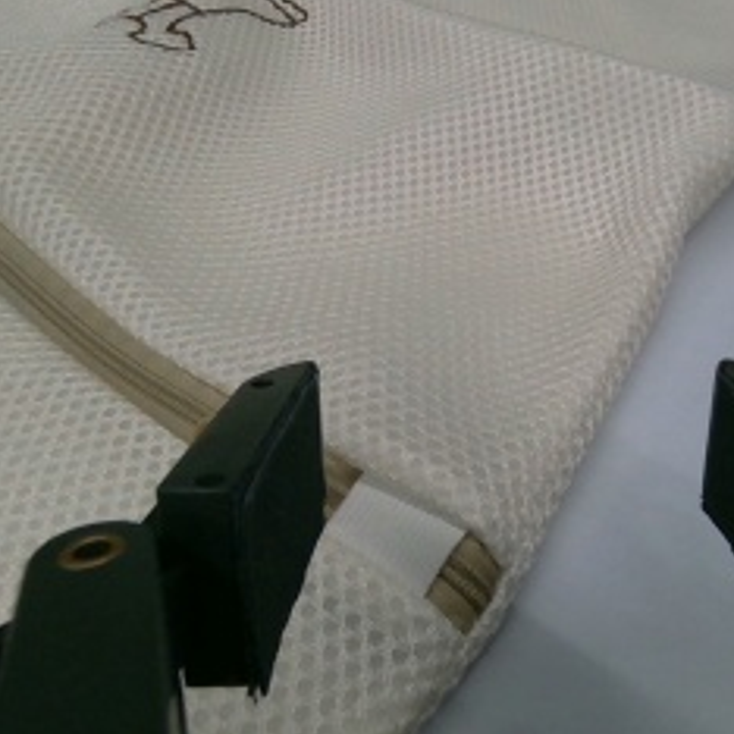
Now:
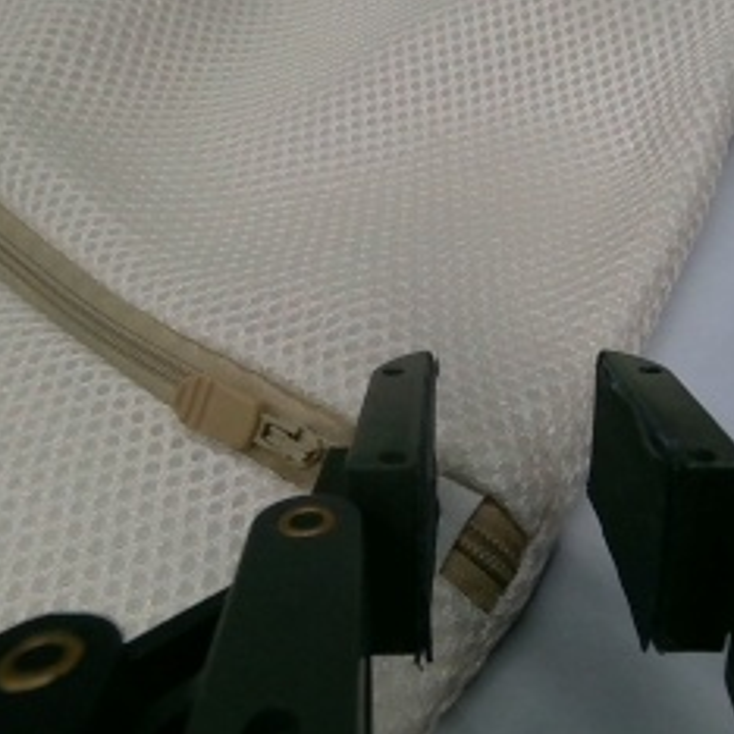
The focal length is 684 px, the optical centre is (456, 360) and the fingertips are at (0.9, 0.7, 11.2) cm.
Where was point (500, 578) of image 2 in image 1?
[476, 605]
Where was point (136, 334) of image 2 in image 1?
[158, 376]
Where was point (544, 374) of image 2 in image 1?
[520, 430]
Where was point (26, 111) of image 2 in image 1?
[63, 172]
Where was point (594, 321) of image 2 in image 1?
[564, 385]
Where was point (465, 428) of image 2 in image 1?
[451, 472]
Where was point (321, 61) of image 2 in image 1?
[329, 142]
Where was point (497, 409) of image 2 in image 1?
[479, 457]
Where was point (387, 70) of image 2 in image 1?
[388, 155]
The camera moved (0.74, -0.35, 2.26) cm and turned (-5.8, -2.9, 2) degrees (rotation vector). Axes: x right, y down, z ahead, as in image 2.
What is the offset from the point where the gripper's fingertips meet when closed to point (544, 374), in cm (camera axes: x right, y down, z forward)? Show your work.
Match in image 1: (520, 430)
Lens distortion: small
Without the rotation = (520, 430) rotated by (5.8, 2.9, -2) degrees = (556, 358)
Disparity in y = 358 - 374 = -16 px
Pixels from centre = 358 - 360 = -2 px
Depth = (focal length * move down - pixels from centre * move ahead) / disparity = (684 * (-0.35) - (-2) * 2.26) / (-16) = (-239.4 - (-4.52)) / (-16) = -234.88 / (-16) = 14.7 cm
Right of the camera = (x - centre x) * depth / focal length = (544 - 456) * 14.7 / 684 = 1.9 cm
Down from the camera = (y - centre y) * depth / focal length = (374 - 360) * 14.7 / 684 = 0.3 cm
From the fingertips = (right, down, depth) - fingertips = (1.9, 0.3, 14.7) - (0.9, 0.7, 11.2) = (1.0, -0.4, 3.5) cm
Between the fingers? no
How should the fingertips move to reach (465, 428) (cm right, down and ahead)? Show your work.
Match in image 1: (451, 472)
Lens distortion: small
Without the rotation = (451, 472) rotated by (5.8, 2.9, -2) degrees = (488, 401)
Disparity in y = 401 - 428 = -27 px
Pixels from centre = 401 - 360 = 41 px
Depth = (focal length * move down - pixels from centre * move ahead) / disparity = (684 * (-0.35) - 41 * 2.26) / (-27) = (-239.4 - 92.66) / (-27) = -332.06 / (-27) = 12.3 cm
Right of the camera = (x - centre x) * depth / focal length = (465 - 456) * 12.3 / 684 = 0.2 cm
Down from the camera = (y - centre y) * depth / focal length = (428 - 360) * 12.3 / 684 = 1.2 cm
From the fingertips = (right, down, depth) - fingertips = (0.2, 1.2, 12.3) - (0.9, 0.7, 11.2) = (-0.7, 0.5, 1.1) cm
Between the fingers? maybe
